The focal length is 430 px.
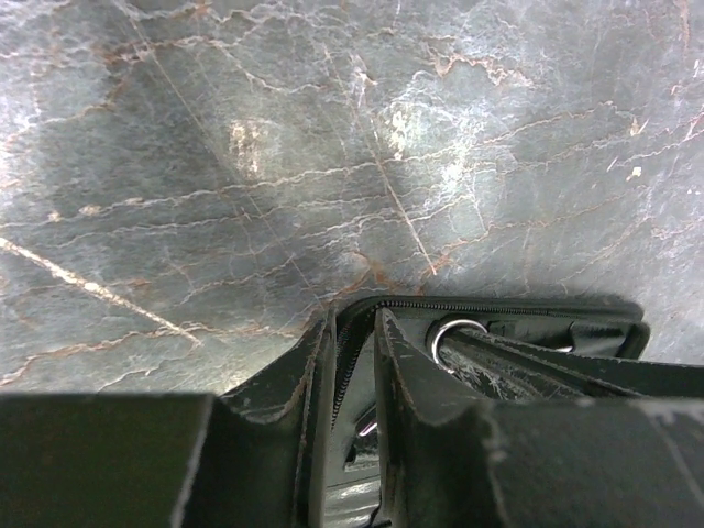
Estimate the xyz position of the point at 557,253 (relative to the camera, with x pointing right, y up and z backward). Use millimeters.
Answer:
(95, 6, -204)

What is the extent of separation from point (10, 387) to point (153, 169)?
0.222 ft

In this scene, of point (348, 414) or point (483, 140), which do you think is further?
point (348, 414)

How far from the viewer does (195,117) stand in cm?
10.4

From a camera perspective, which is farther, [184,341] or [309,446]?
[184,341]

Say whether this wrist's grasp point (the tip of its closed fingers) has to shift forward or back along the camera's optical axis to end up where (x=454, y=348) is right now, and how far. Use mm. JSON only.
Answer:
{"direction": "forward", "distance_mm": 21}

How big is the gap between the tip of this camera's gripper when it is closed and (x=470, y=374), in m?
0.052

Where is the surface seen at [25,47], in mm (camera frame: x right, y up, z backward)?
(-65, 43, -84)

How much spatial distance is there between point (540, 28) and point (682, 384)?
0.389 ft

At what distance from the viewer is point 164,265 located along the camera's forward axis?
115mm

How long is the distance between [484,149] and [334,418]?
0.117 metres

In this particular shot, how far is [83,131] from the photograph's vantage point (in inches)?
3.69

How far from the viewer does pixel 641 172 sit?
0.689 feet

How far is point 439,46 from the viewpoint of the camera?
12.7 centimetres

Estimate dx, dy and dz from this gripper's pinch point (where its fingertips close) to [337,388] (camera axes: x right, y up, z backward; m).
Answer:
(-0.006, -0.029, -0.016)

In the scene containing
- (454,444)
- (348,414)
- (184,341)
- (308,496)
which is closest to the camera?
(454,444)

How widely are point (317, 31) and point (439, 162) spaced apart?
2.30 inches

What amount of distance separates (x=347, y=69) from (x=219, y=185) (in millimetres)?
47

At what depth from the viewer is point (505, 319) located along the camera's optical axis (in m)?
0.191

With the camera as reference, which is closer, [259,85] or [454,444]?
[454,444]

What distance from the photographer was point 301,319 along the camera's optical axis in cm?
14.6

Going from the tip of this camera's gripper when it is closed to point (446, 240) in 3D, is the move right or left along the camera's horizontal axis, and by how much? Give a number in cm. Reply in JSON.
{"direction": "right", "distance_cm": 3.5}

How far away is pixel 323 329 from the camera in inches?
5.10

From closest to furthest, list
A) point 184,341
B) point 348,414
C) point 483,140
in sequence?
point 184,341 < point 483,140 < point 348,414

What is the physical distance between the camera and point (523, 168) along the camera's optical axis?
0.167 metres

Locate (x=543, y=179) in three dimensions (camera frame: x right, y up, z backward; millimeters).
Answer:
(76, 35, -177)

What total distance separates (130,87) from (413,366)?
0.288ft
